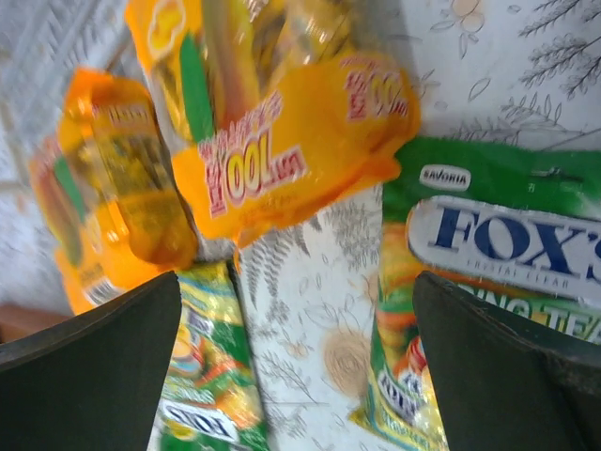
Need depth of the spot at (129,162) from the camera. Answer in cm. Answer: 29.5 cm
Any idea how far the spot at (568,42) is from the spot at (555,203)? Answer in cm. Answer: 6.5 cm
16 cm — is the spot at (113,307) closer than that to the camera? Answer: Yes
